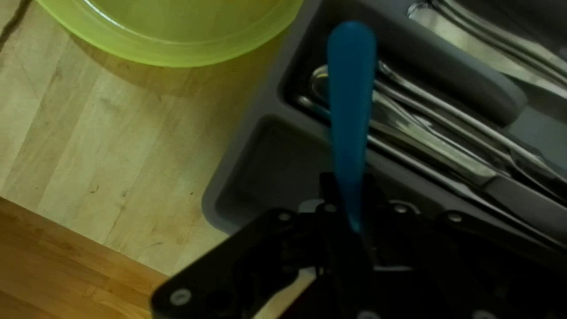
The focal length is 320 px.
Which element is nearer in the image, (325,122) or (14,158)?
(325,122)

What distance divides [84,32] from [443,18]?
197mm

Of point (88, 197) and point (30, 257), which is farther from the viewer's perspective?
point (30, 257)

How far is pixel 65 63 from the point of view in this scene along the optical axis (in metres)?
0.19

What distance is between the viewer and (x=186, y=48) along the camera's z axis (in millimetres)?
192

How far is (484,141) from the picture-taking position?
0.620ft

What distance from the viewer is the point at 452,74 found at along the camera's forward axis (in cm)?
16.9

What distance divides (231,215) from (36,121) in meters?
0.14

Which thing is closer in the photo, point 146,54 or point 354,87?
point 354,87

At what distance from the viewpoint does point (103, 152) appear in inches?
7.98

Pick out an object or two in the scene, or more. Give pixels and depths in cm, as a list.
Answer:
- blue plastic knife (352, 97): 13.5 cm

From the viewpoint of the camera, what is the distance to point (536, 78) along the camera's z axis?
188mm

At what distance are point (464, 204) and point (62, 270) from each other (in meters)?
1.38

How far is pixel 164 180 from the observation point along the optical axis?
207 millimetres

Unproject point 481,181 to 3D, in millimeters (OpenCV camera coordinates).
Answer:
(114, 12, 189)

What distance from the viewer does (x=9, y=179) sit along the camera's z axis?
20.3 centimetres

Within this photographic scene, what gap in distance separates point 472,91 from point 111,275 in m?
1.31

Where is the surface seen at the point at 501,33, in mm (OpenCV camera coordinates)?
(123, -73, 185)
